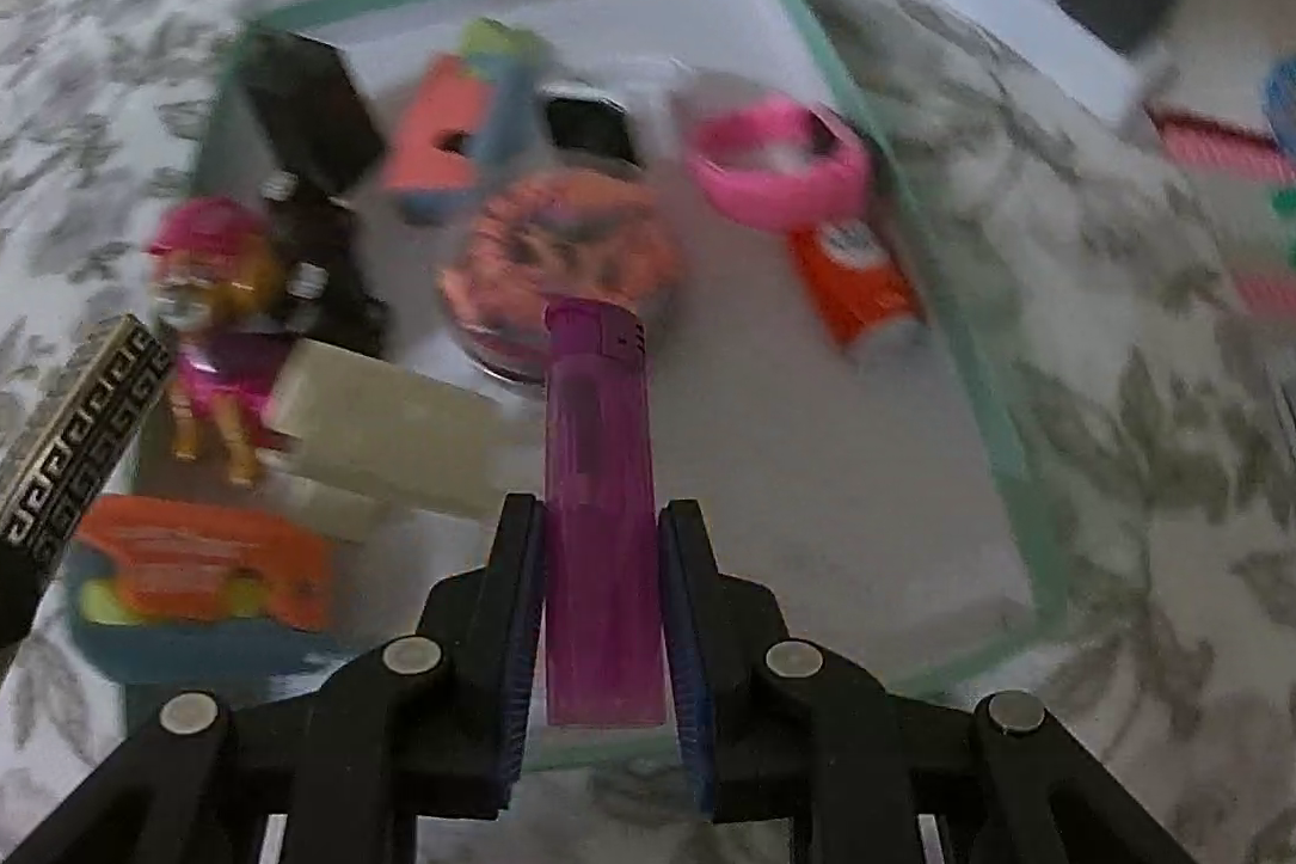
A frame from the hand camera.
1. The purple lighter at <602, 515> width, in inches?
0.7
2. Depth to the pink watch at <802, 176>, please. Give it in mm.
193
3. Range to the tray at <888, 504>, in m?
0.179
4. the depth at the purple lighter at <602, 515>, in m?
0.117
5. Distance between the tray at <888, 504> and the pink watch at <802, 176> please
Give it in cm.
9.2
